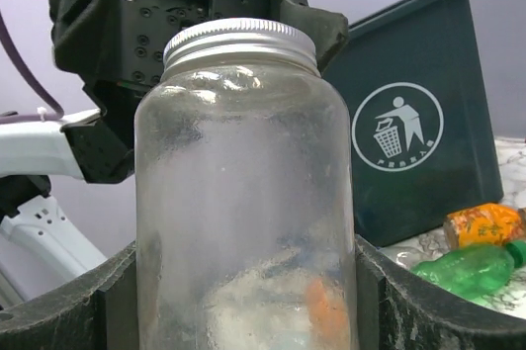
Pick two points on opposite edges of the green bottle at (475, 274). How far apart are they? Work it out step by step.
Physical span ≈ 6.0 cm
Edges: (467, 246), (482, 296)
Span in pixels = √((482 − 467)² + (296 − 246)²) = 52 px
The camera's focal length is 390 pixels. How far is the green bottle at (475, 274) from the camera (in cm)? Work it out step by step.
Distance = focal length × physical span / span in pixels = 390 × 6.0 / 52 = 45.0 cm
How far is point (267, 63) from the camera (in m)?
0.107
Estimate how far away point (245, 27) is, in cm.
10.8
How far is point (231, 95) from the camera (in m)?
0.102
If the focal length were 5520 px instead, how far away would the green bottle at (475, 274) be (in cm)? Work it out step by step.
Distance = focal length × physical span / span in pixels = 5520 × 6.0 / 52 = 636.9 cm
